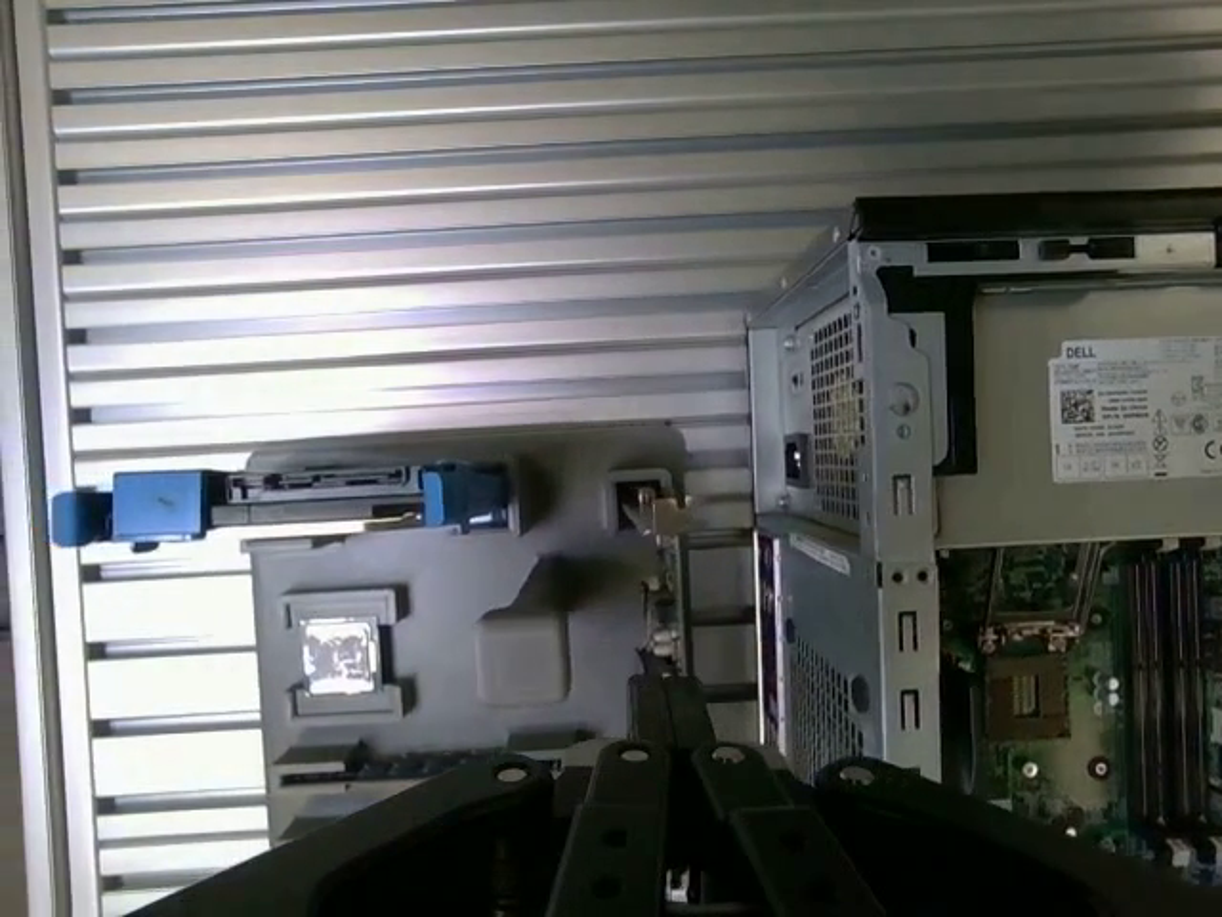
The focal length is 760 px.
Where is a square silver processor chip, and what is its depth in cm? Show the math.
Position in the image: (340, 648)
Endpoints: (302, 658), (378, 654)
Size in pixels = sqrt((378 - 302)**2 + (658 - 654)**2) = 76 px
True size ~ 3.7 cm
Depth = focal length * true size / size in pixels = 760 * 3.7 / 76 = 37.0 cm
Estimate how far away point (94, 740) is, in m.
0.379
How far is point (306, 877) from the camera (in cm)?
8.1
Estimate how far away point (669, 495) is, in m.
0.337
